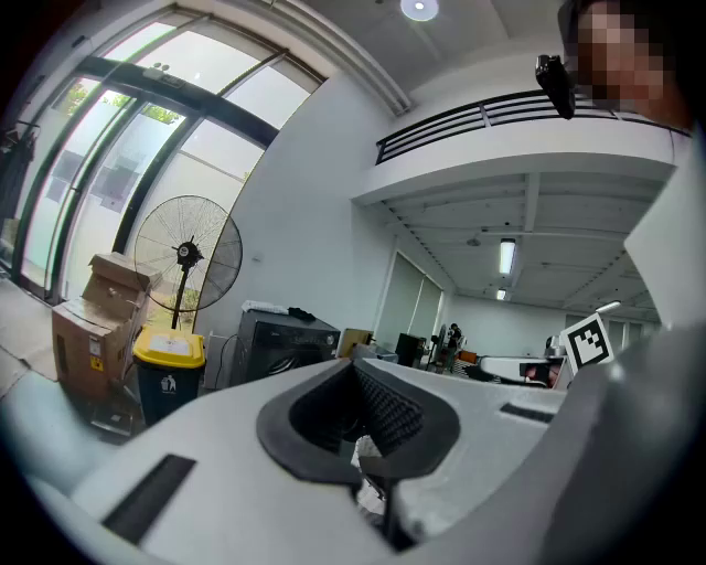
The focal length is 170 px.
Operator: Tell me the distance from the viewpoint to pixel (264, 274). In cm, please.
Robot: approximately 145.9 cm
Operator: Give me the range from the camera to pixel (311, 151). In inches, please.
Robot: approximately 63.3 in
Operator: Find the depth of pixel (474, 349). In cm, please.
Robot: approximately 446.4 cm
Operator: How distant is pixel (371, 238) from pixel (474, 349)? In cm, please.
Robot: approximately 517.6 cm
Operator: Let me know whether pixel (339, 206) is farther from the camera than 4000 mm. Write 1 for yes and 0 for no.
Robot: 0
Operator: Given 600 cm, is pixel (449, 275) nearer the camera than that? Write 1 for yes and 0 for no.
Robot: 1
